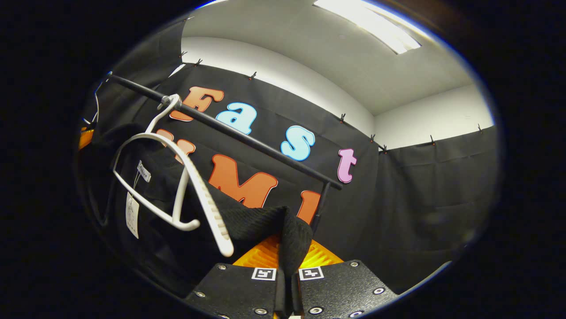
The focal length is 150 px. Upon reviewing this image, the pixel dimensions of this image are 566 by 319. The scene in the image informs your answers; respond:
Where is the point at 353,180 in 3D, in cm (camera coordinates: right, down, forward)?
(52.3, 14.6, 97.1)

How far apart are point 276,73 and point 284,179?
5.146ft

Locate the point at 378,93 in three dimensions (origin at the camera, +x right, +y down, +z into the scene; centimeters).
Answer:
(160.2, -133.4, 174.4)

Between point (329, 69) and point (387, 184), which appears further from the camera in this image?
point (329, 69)

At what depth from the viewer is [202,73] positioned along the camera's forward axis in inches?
30.86

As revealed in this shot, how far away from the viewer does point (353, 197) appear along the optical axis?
93.4 cm

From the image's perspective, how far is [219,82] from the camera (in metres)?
0.815

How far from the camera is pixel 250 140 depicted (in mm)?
255

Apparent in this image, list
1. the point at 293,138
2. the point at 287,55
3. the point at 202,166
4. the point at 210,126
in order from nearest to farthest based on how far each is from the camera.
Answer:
the point at 210,126 < the point at 202,166 < the point at 293,138 < the point at 287,55

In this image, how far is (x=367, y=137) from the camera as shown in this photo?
45.65 inches

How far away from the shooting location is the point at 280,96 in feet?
3.117

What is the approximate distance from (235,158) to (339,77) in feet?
7.375

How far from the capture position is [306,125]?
37.38 inches

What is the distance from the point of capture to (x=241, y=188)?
730 millimetres

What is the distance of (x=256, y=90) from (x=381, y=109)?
2375 mm

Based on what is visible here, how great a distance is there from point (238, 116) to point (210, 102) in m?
0.244

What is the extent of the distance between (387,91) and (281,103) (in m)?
2.026

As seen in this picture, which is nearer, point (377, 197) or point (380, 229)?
point (380, 229)

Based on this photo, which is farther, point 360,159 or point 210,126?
point 360,159

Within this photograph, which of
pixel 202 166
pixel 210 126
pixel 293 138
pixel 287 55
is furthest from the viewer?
pixel 287 55

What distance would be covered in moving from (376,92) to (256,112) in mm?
2191

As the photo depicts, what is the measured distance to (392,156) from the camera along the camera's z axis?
3.490 ft

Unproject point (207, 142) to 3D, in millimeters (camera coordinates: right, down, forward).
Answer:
(-450, -136, 735)
